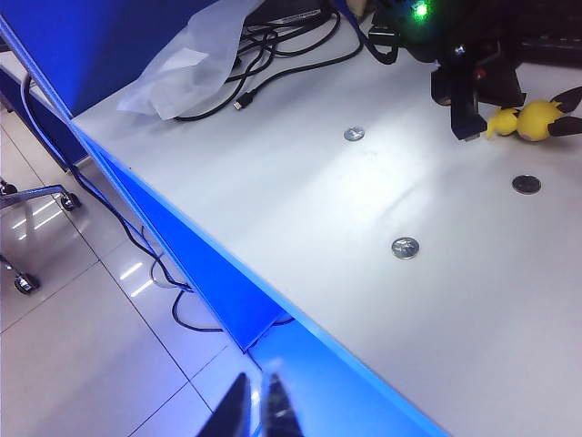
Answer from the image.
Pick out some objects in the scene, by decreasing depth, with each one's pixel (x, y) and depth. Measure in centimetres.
office chair: [26, 283]; 139.3 cm
white plastic bag: [197, 62]; 49.0 cm
silver coin: [354, 133]; 38.8 cm
black keyboard: [547, 32]; 37.7 cm
silver coin: [523, 184]; 30.6 cm
silver coin: [404, 248]; 29.3 cm

